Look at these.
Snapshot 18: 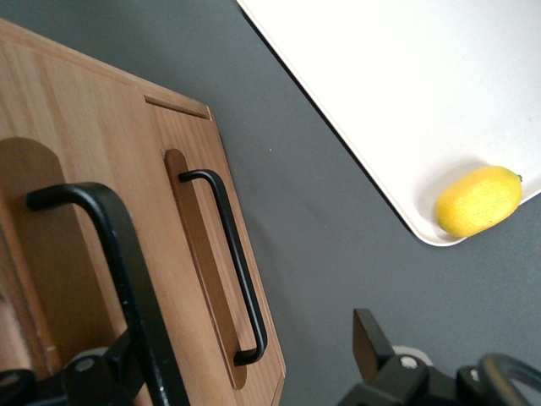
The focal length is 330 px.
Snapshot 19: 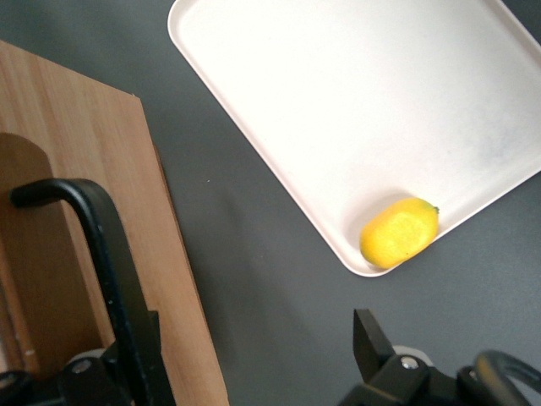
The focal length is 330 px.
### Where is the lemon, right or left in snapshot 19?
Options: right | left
right

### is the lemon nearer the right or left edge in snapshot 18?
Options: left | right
right

